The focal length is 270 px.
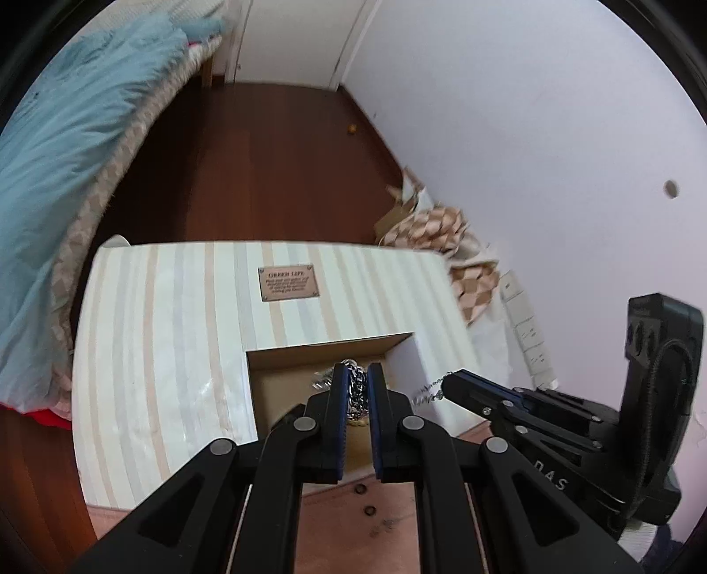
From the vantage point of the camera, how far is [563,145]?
511 mm

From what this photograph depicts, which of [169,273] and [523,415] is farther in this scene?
[169,273]

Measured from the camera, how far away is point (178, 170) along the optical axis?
2.907ft

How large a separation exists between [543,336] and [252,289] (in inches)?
31.64

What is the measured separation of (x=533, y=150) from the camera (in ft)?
2.01

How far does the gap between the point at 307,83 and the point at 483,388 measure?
2.39 metres

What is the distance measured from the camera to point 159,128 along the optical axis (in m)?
0.96

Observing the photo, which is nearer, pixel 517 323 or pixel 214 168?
pixel 517 323

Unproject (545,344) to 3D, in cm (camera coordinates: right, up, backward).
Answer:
(58.4, -13.8, -67.7)

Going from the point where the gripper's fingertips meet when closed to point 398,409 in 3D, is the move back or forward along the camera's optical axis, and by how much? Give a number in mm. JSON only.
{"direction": "back", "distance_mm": 40}

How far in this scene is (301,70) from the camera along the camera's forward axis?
59.70 inches

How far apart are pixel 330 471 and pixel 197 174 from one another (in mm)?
1214

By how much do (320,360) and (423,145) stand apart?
3.825 ft

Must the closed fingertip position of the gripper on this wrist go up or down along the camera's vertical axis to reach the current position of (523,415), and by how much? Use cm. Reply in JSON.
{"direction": "down", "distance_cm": 2.8}

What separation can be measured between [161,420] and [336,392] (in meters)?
0.24

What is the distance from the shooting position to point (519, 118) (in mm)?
615

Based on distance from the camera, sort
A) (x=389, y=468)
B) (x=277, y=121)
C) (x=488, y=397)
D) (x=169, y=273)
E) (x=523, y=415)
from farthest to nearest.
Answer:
(x=277, y=121), (x=169, y=273), (x=488, y=397), (x=523, y=415), (x=389, y=468)

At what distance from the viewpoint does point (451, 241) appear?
779mm

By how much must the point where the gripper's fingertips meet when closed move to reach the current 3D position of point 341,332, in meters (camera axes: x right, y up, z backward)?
(-0.016, -0.006, -0.201)

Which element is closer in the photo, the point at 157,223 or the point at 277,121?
the point at 157,223

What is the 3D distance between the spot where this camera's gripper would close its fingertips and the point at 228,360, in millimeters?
197

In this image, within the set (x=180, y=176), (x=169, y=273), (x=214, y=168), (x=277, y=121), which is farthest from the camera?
(x=277, y=121)

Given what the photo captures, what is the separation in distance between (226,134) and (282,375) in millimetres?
1361

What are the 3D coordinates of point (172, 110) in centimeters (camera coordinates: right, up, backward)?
(-111.5, 115.9, -106.3)

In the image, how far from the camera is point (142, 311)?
9.77 inches

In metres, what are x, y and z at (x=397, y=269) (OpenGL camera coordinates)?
(0.064, 0.047, -0.412)

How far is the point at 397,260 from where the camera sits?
42.1 cm
